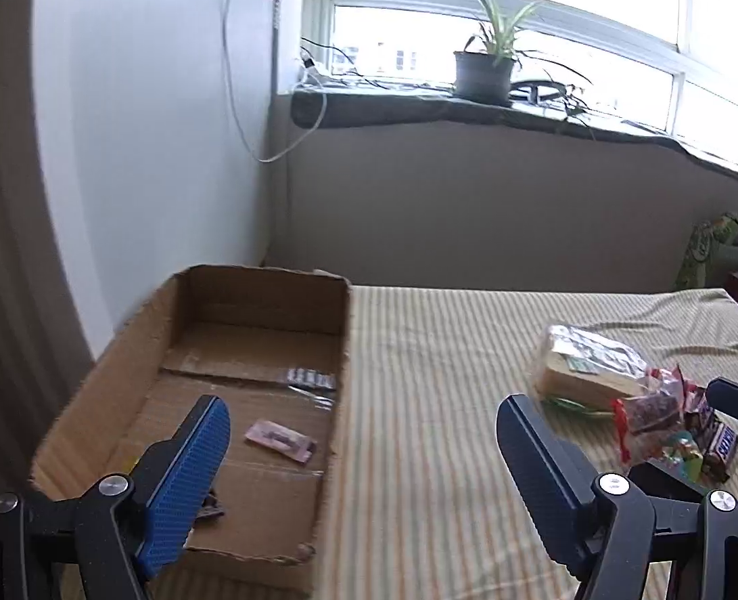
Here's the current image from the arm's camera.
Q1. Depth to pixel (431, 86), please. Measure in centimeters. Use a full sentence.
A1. The camera sees pixel (431, 86) at a depth of 106.6cm.

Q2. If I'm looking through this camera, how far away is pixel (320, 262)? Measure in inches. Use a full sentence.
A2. In this image, the depth of pixel (320, 262) is roughly 36.1in.

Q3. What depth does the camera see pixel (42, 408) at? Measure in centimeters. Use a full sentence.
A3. From the viewpoint of this photo, pixel (42, 408) is 27.0cm away.

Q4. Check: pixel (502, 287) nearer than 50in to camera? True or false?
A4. true

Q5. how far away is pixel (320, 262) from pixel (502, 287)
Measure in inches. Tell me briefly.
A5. Straight-line distance, pixel (502, 287) to pixel (320, 262): 16.6in.

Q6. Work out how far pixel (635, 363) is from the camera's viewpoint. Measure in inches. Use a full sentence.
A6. From the viewpoint of this photo, pixel (635, 363) is 12.7in away.

